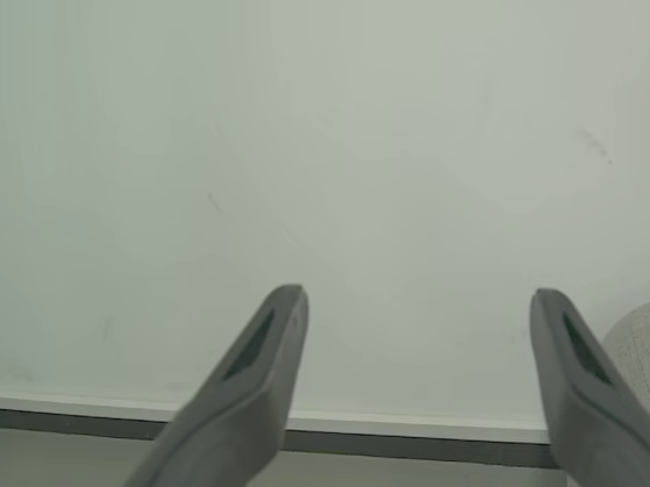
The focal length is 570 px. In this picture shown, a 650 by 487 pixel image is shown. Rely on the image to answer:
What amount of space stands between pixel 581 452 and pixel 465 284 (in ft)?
1.87

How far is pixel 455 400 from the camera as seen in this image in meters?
0.70

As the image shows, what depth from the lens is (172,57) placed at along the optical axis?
0.62m

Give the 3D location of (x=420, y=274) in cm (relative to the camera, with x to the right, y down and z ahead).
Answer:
(10.9, 3.7, 64.4)

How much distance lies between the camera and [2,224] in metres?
0.78

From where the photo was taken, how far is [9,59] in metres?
0.68

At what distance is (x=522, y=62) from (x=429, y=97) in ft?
0.32

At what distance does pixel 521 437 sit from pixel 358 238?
32.7 cm

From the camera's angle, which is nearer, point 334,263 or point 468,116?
point 468,116

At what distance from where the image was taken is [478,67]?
53.1 centimetres

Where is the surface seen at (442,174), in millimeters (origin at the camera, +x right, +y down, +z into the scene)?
(123, -72, 586)

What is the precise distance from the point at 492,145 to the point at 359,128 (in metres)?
0.14

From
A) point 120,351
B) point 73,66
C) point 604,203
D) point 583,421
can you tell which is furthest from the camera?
point 120,351

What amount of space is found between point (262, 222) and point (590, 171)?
0.37 metres

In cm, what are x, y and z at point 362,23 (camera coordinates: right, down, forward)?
(3.5, -21.5, 54.7)

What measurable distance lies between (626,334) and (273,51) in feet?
1.41

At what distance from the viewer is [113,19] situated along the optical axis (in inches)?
24.49

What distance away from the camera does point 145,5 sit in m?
0.61

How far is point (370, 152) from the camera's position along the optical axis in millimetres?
600

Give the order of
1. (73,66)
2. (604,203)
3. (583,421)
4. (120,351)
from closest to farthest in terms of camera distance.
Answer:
(583,421)
(604,203)
(73,66)
(120,351)

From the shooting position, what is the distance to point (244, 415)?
0.09 m

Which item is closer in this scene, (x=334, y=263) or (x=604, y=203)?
(x=604, y=203)

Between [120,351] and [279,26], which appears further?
[120,351]
